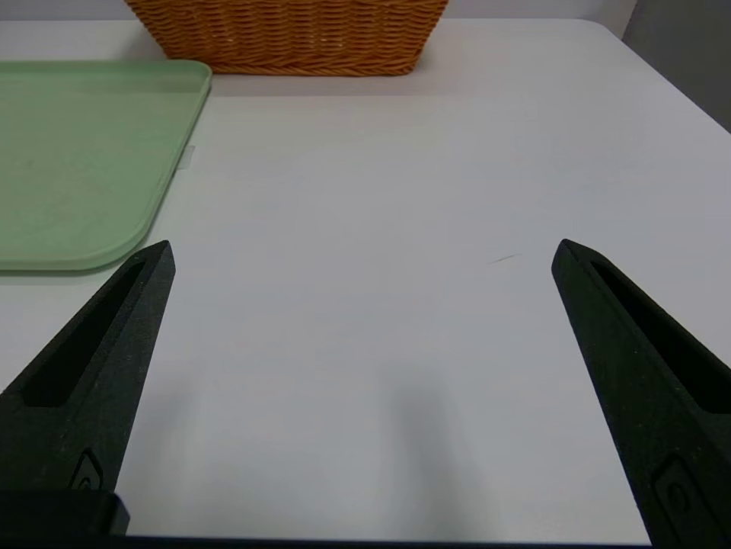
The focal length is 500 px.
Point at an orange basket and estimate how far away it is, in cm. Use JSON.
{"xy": [256, 36], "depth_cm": 41.4}
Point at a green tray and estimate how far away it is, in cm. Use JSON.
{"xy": [1, 161], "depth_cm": 34.3}
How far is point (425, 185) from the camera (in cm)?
31.8
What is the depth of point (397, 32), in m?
0.402
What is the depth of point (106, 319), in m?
0.092
